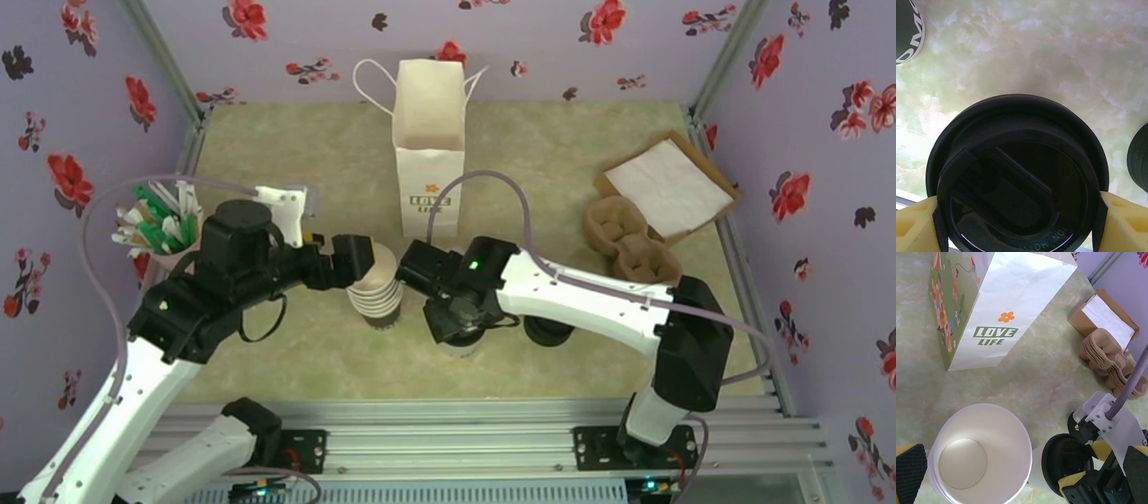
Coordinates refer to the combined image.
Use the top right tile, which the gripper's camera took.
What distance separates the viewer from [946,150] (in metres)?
0.094

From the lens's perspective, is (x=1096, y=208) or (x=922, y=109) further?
(x=922, y=109)

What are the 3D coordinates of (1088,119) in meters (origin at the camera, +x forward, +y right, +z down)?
(0.211, 0.067, -0.007)

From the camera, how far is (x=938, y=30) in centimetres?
18.6

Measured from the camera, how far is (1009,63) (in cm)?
19.6

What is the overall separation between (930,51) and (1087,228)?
19.1 centimetres

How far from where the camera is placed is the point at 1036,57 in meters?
0.196

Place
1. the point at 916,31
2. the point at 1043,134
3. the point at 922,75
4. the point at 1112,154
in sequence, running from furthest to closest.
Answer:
1. the point at 1112,154
2. the point at 922,75
3. the point at 916,31
4. the point at 1043,134

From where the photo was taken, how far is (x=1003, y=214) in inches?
3.39

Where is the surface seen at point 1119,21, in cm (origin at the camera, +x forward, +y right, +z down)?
(19.4, 9.2, -9.8)

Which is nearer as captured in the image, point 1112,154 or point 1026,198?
point 1026,198

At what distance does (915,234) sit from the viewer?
6.3cm

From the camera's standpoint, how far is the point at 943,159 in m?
0.094

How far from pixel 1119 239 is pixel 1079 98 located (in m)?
0.153

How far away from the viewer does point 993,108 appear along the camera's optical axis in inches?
3.54

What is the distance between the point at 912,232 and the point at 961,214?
0.078 feet

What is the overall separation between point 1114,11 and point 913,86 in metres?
0.203
